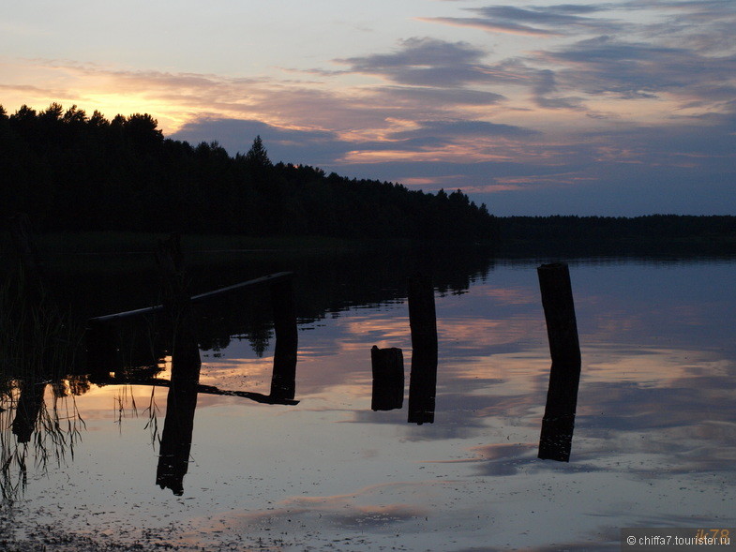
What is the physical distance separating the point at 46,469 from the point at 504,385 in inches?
320

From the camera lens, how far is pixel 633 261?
70.9 m

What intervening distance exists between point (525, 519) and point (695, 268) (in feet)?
170

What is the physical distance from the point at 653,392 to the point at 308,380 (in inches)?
236

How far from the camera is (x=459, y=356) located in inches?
703

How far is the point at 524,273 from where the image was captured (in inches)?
2105

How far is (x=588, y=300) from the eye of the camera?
31984 mm

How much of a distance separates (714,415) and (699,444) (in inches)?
79.5

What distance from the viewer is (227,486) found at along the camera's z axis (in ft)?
26.3

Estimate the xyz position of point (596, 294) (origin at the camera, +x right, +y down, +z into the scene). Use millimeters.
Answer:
(9808, 804, 34562)

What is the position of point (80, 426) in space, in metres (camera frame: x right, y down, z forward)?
(-3.78, 1.98, 10.59)

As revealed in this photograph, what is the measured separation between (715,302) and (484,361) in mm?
17003

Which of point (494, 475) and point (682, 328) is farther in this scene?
point (682, 328)

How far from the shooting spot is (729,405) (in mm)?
12359

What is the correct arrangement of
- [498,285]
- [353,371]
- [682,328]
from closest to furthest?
[353,371] < [682,328] < [498,285]

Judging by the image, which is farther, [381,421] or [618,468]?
[381,421]

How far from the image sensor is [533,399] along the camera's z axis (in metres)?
12.8

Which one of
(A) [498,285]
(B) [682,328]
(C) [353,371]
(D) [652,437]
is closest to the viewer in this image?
(D) [652,437]

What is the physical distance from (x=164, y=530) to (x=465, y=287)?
34377 millimetres

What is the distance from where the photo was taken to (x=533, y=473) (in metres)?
8.52

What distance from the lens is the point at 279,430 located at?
10.6 m

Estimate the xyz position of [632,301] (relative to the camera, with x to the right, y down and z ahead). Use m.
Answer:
(10.27, 0.98, 31.33)

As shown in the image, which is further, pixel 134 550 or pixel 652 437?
pixel 652 437
